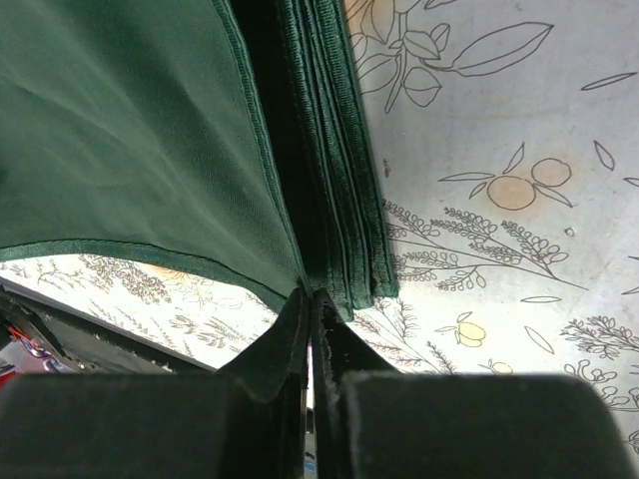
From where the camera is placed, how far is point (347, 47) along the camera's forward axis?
0.350ft

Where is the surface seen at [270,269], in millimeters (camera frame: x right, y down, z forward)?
(-21, 13, 180)

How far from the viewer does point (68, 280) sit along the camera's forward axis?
0.32 meters

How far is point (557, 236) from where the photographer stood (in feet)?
0.38

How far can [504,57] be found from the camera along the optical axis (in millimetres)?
93

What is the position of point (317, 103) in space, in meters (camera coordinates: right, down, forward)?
(-0.001, -0.037, 0.118)

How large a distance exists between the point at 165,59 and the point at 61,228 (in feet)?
0.53

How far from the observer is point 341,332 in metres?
0.10

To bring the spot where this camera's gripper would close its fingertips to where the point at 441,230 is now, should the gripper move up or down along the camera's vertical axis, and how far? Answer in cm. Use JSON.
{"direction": "up", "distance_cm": 2.3}

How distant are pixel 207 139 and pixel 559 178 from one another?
0.354ft

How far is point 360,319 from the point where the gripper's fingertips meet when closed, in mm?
39

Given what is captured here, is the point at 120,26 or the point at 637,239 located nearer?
the point at 637,239

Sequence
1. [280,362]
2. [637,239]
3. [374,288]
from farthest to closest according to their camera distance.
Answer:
[374,288] → [637,239] → [280,362]

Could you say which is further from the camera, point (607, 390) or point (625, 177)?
point (607, 390)

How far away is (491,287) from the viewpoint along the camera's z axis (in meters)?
0.14

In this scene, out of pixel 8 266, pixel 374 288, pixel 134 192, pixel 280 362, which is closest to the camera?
pixel 280 362

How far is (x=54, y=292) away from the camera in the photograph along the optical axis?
0.36m

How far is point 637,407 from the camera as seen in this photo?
14.0cm

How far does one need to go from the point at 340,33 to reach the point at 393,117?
2.5cm

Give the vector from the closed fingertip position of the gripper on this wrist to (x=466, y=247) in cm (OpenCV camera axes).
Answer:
(4.7, -1.7, -1.8)

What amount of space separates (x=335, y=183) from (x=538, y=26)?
0.215 ft

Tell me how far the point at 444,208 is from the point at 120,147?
0.447 feet

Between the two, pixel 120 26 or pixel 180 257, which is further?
pixel 180 257

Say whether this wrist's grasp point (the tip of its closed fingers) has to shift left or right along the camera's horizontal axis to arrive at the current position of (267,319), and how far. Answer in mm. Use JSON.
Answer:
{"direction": "left", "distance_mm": 24}

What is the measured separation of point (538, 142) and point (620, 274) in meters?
0.04

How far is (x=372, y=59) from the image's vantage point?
0.351 feet

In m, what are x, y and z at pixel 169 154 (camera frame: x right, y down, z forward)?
(-0.055, -0.031, 0.157)
